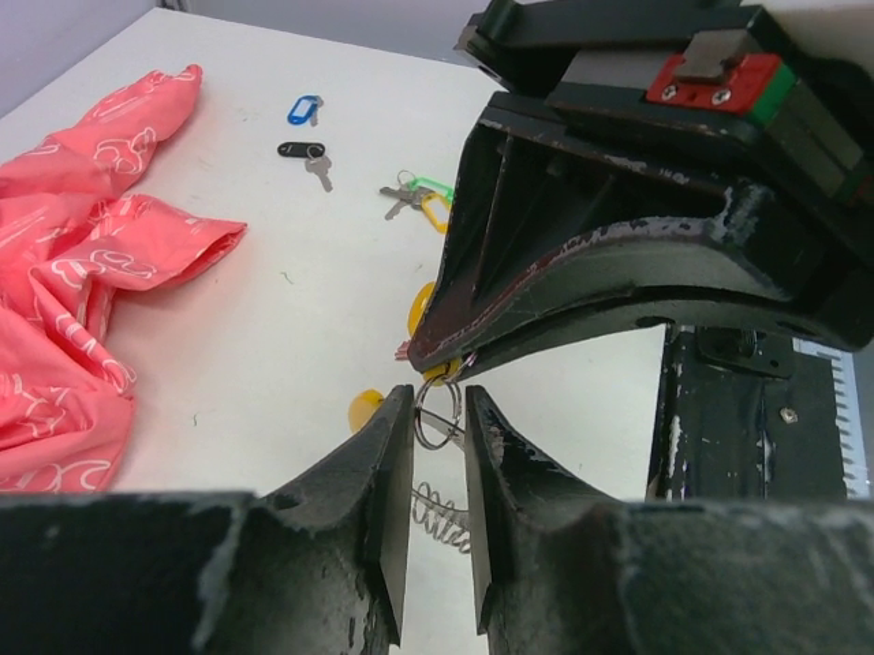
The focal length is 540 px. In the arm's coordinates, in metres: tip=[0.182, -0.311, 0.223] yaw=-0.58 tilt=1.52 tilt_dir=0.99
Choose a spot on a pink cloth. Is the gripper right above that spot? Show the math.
Pink cloth: at (114, 244)
Going straight down, the gripper lands at: (447, 566)
Error right in the picture ~ -0.243 m
Error up in the picture ~ 0.210 m
Picture right, in the arm's axes = (cos(yaw), sin(yaw)) = (cos(-0.58), sin(-0.58)) = (0.836, -0.548)
Picture up, in the arm's axes = (-sin(yaw), cos(yaw)) = (0.548, 0.836)
Move = error right * picture right + error up * picture up = -0.243 * (0.836, -0.548) + 0.210 * (0.548, 0.836) = (-0.088, 0.309) m
Target = tip + move = (0.182, -0.311) + (-0.088, 0.309) = (0.094, -0.002) m
Distance to move = sqrt((-0.088)**2 + 0.309**2) = 0.321 m
Lined up (within 0.02 m)? 0.321 >= 0.02, so no
